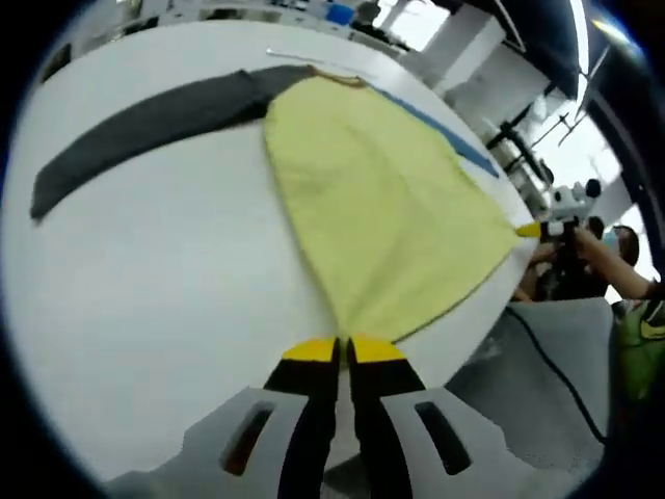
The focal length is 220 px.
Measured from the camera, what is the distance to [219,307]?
0.353 feet

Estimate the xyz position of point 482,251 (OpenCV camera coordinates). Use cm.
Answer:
(18.2, 0.9, 24.4)

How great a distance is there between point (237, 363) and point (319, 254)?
0.09m

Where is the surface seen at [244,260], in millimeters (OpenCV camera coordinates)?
(-59, 10, 126)

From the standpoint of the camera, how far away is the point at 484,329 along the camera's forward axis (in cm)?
18.7

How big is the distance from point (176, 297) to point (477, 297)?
10.46 inches

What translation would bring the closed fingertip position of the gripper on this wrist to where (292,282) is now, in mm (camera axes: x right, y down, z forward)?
(-28, -27, 9)

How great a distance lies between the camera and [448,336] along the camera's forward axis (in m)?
0.16

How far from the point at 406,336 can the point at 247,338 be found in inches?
4.33

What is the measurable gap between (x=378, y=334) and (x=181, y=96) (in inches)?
12.44

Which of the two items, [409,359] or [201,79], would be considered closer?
[409,359]

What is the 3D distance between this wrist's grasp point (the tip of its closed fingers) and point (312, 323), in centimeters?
1.6

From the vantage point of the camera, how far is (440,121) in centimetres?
47.5

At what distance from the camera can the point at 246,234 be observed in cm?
13.5

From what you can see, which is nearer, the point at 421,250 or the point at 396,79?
the point at 421,250

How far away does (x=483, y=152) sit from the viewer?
0.56m

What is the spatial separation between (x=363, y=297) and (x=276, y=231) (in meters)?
0.07

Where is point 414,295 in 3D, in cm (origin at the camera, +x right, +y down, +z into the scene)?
(5.7, 4.1, 16.4)

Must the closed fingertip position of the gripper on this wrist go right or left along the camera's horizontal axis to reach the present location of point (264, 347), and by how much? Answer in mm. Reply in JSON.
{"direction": "left", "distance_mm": 41}

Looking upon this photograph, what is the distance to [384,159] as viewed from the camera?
0.23 meters

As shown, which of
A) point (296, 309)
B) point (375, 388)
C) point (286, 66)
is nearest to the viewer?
point (375, 388)

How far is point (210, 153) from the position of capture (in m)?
0.15

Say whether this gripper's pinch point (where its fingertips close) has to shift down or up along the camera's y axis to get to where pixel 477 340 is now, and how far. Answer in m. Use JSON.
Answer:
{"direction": "down", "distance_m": 0.046}

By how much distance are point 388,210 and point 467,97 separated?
4991mm

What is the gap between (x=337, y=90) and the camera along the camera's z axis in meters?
0.29

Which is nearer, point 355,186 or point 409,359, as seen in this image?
point 409,359

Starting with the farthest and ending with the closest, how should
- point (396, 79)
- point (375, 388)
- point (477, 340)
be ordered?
point (396, 79) > point (477, 340) > point (375, 388)
